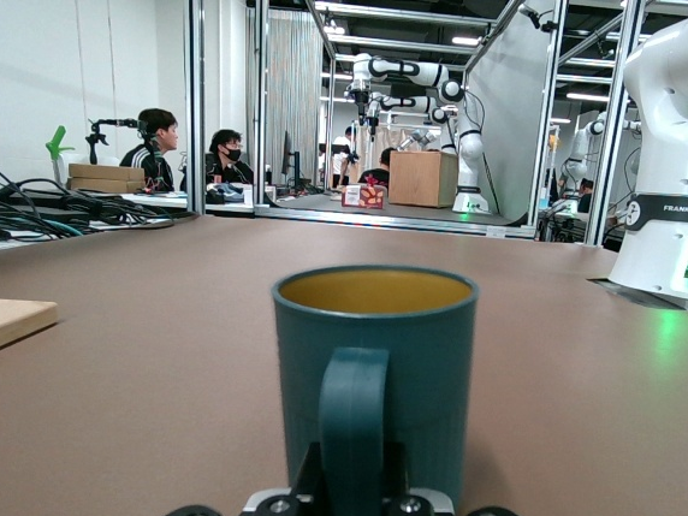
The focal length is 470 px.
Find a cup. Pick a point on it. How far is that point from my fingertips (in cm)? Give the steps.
Where the fingertips would meet: at (355, 469), depth ≈ 16.4 cm
Cup: at (374, 337), depth ≈ 14.6 cm
Ahead = object depth − fingertip depth = 14.6 − 16.4 = -1.8 cm
Right of the fingertips ≈ 0.7 cm
Down from the fingertips ≈ -4.9 cm
Total distance = √(ahead² + right² + down²) = √((-1.8)² + 0.7² + (-4.9)²) = 5.3 cm
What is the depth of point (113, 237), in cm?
88.2
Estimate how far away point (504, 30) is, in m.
2.601
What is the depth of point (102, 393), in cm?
28.3
